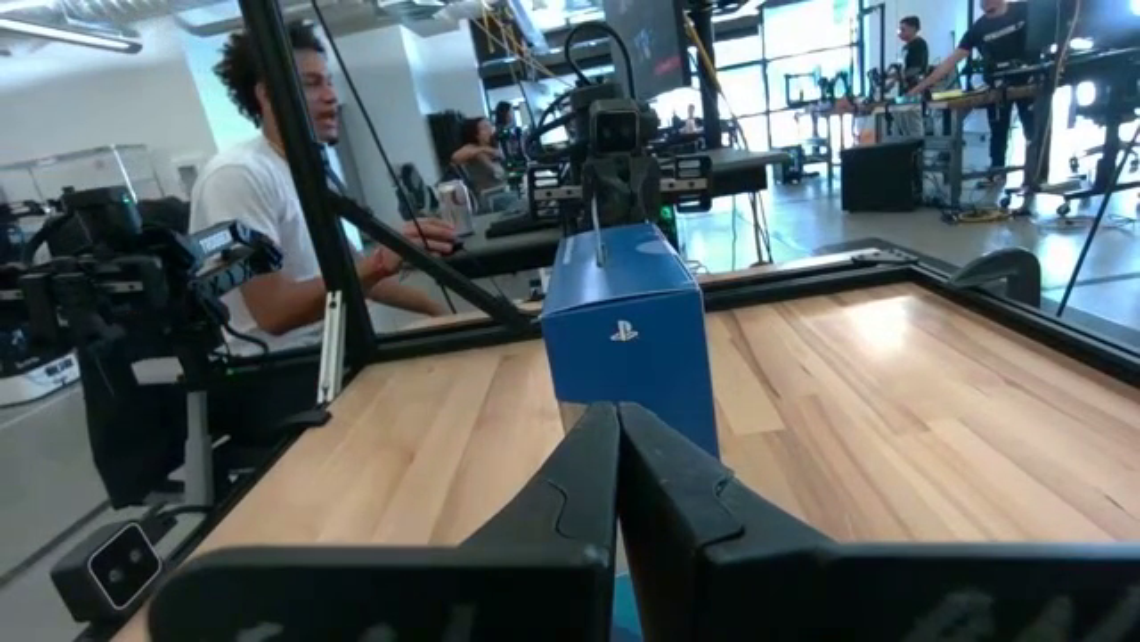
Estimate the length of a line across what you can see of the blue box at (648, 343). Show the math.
Actual size ≈ 6.4 cm
Edges: (547, 354), (705, 337)
Size in the image = √((705 − 547)² + (354 − 337)²) = 159 px
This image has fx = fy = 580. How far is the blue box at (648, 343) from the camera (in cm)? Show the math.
Depth = focal length × actual size / size in the image = 580 × 6.4 / 159 = 23.3 cm
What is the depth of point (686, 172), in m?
0.574
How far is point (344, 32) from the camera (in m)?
4.319
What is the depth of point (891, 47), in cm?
419.7
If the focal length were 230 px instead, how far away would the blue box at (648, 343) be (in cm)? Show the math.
Depth = focal length × actual size / size in the image = 230 × 6.4 / 159 = 9.3 cm
